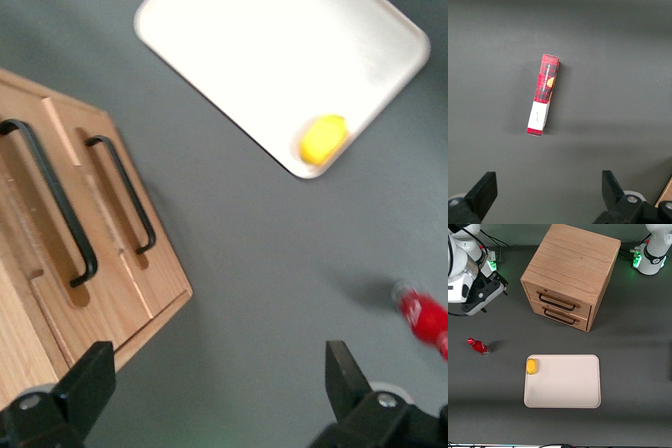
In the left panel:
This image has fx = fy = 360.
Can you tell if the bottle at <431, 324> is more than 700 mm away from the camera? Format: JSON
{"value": false}
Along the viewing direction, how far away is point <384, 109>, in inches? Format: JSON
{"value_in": 20.5}
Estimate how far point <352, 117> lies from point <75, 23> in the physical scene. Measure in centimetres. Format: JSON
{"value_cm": 47.8}
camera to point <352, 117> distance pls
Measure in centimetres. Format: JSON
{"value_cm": 53.1}
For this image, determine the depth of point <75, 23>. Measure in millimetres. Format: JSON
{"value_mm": 604}
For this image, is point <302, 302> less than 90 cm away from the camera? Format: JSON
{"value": true}
